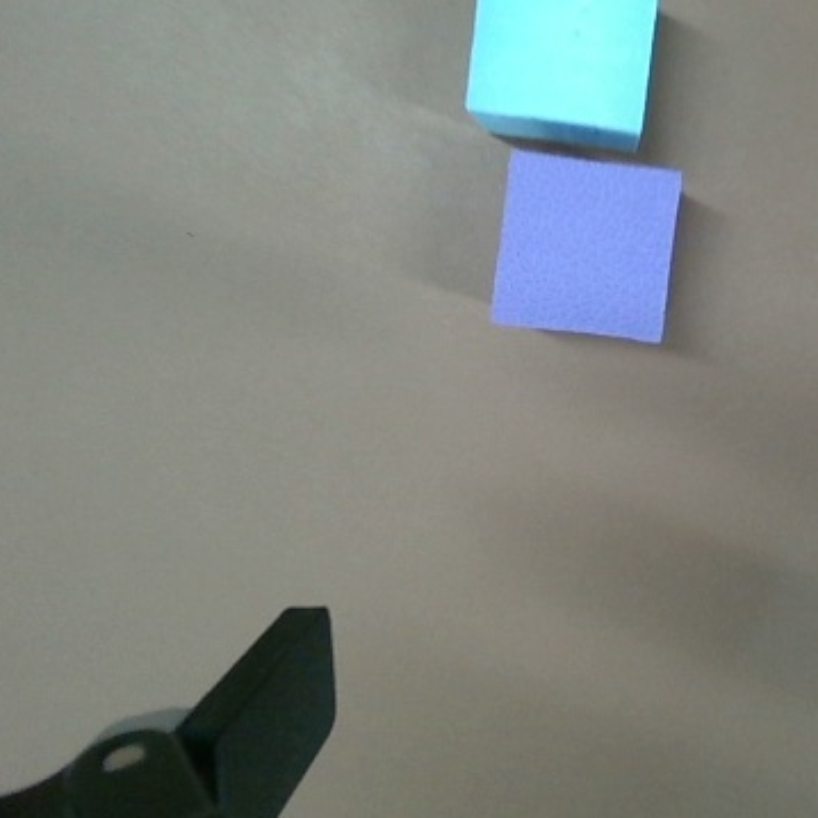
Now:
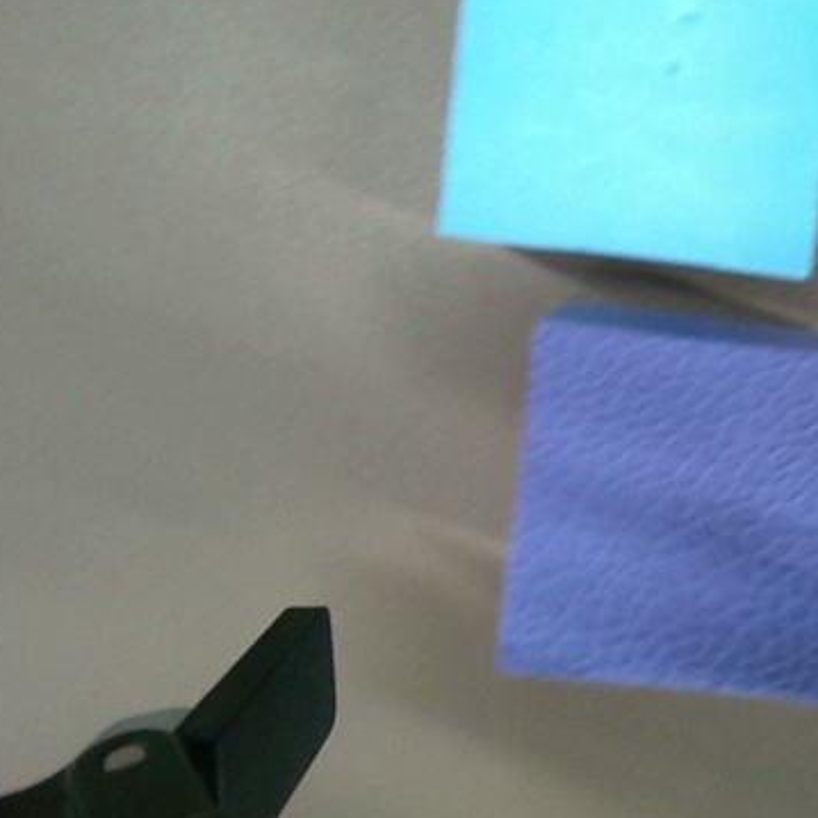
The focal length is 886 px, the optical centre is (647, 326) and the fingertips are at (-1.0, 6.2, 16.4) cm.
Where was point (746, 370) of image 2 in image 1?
[609, 175]
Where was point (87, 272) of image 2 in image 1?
[257, 145]
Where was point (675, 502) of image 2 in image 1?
[576, 240]
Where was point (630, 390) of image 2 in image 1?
[555, 184]
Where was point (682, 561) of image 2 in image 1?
[580, 269]
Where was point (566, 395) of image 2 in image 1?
[524, 186]
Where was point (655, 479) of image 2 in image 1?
[566, 228]
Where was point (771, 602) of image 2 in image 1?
[623, 289]
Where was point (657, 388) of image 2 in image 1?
[568, 183]
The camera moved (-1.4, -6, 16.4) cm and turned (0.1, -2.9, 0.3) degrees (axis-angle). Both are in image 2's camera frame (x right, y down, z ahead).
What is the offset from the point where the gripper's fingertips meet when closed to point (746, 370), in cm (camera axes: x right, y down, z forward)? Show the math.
Match in image 1: (609, 175)
Lens distortion: small
Without the rotation = (609, 175) rotated by (-0.1, 2.9, -0.3) degrees = (653, 177)
Parallax in y = 177 - 370 = -193 px
Pixels from centre = 177 - 326 = -149 px
Depth = (focal length * move down - pixels from centre * move ahead) / parallax = (886 * (-6) - (-149) * 16.4) / (-193) = (-5316 - (-2443.6)) / (-193) = -2872.4 / (-193) = 14.9 cm
Right of the camera = (x - centre x) * depth / focal length = (746 - 647) * 14.9 / 886 = 1.7 cm
Down from the camera = (y - centre y) * depth / focal length = (370 - 326) * 14.9 / 886 = 0.7 cm
Offset = (right, down, depth) - fingertips = (1.7, 0.7, 14.9) - (-1.0, 6.2, 16.4) = (2.7, -5.5, -1.5) cm
Would closing now pinch that exact spot? no
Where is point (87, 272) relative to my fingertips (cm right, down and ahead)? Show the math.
Match in image 1: (257, 145)
Lens distortion: small
Without the rotation = (257, 145) rotated by (-0.1, 2.9, -0.3) degrees = (309, 152)
Parallax in x = 309 - 87 = 222 px
Pixels from centre = 309 - 647 = -338 px
Depth = (focal length * move right - pixels from centre * move ahead) / parallax = (886 * (-1.4) - (-338) * 16.4) / 222 = (-1240.4 - (-5543.2)) / 222 = 4302.8 / 222 = 19.4 cm
Right of the camera = (x - centre x) * depth / focal length = (87 - 647) * 19.4 / 886 = -12.3 cm
Down from the camera = (y - centre y) * depth / focal length = (272 - 326) * 19.4 / 886 = -1.2 cm
Offset = (right, down, depth) - fingertips = (-12.3, -1.2, 19.4) - (-1.0, 6.2, 16.4) = (-11.3, -7.4, 3.0) cm
Would closing now pinch that exact spot? no
